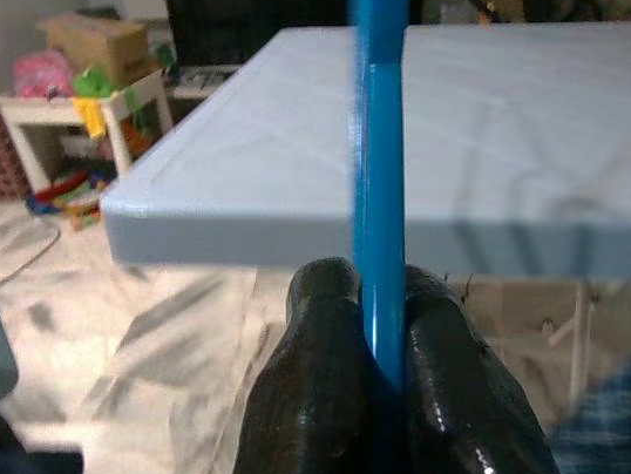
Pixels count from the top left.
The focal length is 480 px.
how far is it the surface at (x=605, y=133) to the surface at (x=65, y=383) 1206 millimetres
how far is it the surface at (x=204, y=422) to the surface at (x=629, y=154) 939 millimetres
how far is it the surface at (x=142, y=410) to the surface at (x=579, y=114) 1016 millimetres
the depth at the surface at (x=215, y=333)? 1242 millimetres
Which one is more distant from the lens: the surface at (x=629, y=154) or the surface at (x=204, y=422)? The surface at (x=204, y=422)
